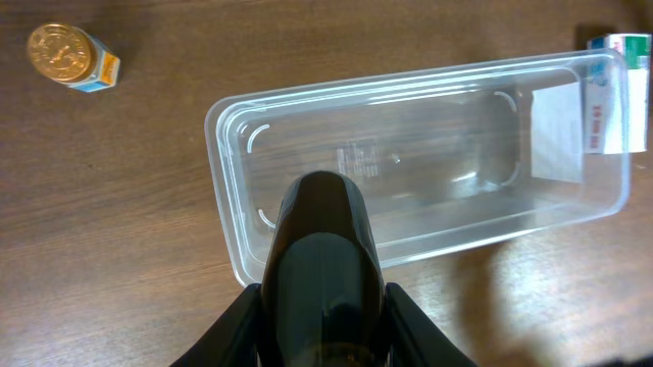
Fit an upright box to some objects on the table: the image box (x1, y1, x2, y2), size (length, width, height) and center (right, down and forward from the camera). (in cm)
small bottle with gold cap: [28, 23, 119, 92], [4.2, 4.0, 5.2], [-18.9, -9.3, 25.5] cm
clear plastic container: [205, 50, 630, 284], [31.8, 15.0, 10.1], [7.8, -1.2, 28.7] cm

